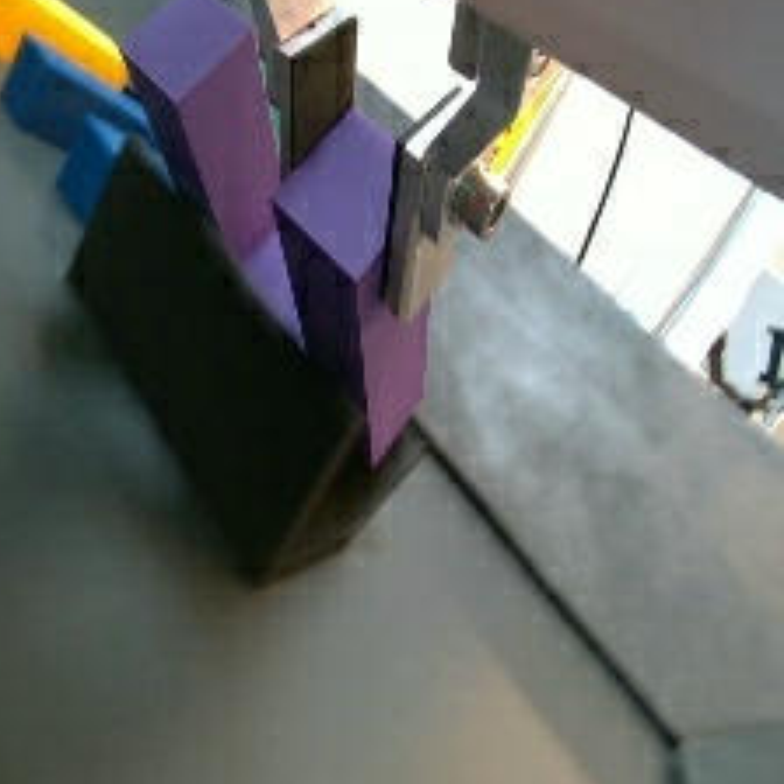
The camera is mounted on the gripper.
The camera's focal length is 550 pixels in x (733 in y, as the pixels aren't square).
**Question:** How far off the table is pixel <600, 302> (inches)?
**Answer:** about 5.3 inches

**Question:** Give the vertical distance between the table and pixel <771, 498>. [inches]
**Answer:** about 4.6 inches

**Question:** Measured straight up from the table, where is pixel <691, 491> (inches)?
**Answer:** about 3.5 inches

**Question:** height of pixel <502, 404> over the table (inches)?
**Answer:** about 1.8 inches

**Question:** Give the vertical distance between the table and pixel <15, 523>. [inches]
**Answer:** about 0.0 inches

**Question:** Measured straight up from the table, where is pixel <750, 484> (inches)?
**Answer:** about 4.5 inches

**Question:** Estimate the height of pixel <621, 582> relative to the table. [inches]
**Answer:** about 1.2 inches

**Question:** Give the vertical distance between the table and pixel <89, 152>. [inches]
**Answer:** about 0.8 inches

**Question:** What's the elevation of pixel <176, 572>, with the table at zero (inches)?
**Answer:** about 0.0 inches

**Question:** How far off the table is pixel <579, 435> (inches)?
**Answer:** about 2.6 inches

